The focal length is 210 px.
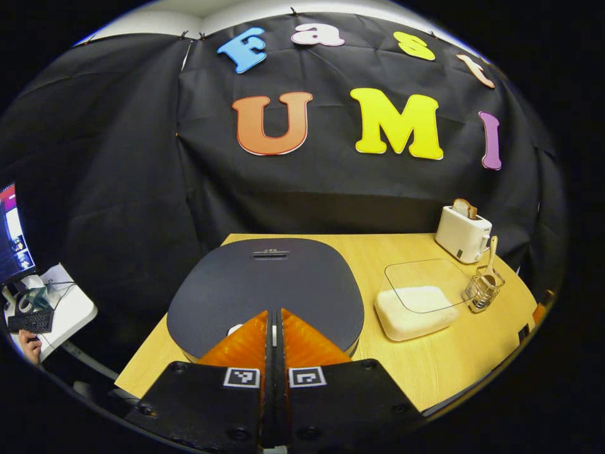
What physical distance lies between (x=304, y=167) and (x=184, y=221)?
0.584m

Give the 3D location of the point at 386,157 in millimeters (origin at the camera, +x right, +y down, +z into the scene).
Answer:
(302, -272, 622)

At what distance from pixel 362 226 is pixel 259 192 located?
0.424 m

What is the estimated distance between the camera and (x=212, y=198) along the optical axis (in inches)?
30.92

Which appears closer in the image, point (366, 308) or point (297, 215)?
point (366, 308)

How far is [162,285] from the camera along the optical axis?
747mm

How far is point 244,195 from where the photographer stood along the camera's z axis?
29.61 inches

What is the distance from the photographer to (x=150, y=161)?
594 mm

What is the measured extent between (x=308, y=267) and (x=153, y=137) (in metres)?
0.845

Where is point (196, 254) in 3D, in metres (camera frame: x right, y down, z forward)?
(-0.512, 0.152, 0.865)

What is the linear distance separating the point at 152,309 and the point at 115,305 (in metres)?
0.208

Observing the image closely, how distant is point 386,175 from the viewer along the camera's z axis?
648 millimetres

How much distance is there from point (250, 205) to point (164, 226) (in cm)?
40.3

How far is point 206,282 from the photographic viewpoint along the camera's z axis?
19.3 centimetres

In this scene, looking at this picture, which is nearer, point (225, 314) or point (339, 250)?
point (225, 314)

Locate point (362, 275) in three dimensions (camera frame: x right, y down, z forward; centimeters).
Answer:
(16.8, 15.0, 51.7)

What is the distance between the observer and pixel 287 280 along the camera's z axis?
20.6 centimetres

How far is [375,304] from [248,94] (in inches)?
35.20

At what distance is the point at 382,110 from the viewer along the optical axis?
1.789 ft

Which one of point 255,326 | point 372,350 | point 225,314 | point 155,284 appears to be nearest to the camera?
point 255,326

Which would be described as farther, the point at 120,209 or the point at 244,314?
the point at 120,209

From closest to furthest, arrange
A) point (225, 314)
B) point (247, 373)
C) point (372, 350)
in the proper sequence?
point (247, 373), point (225, 314), point (372, 350)

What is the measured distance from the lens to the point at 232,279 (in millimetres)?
202
